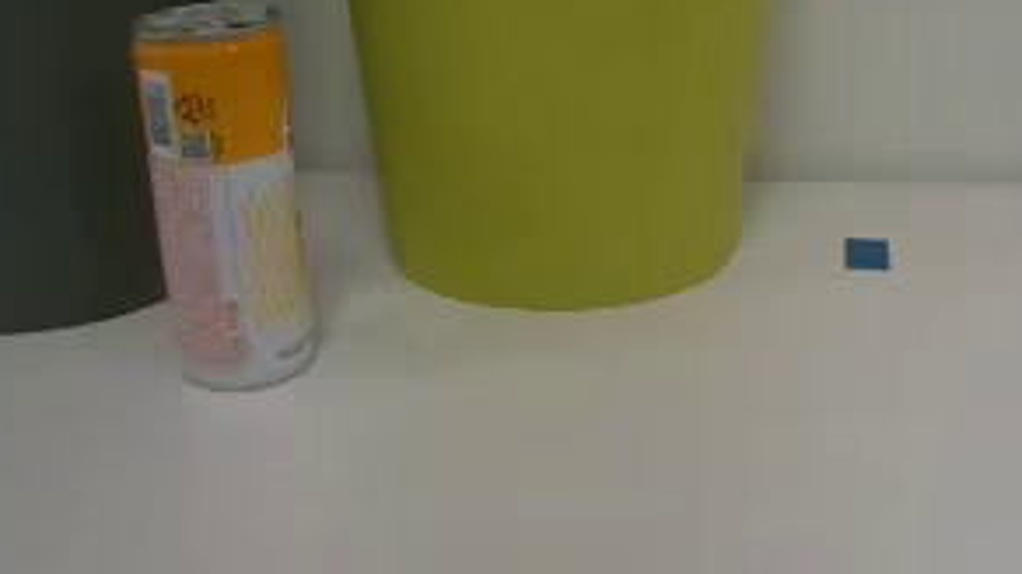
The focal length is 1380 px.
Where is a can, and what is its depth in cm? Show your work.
Position in the image: (215, 106)
Edges: (202, 4), (255, 385)
Span in the image = sqrt((255 - 202)^2 + (385 - 4)^2) = 385 px
Physical span ≈ 13.8 cm
Distance = focal length * physical span / span in the image = 1380 * 13.8 / 385 = 49.5 cm
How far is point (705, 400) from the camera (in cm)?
48.7
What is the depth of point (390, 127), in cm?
57.0
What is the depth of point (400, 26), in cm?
53.3
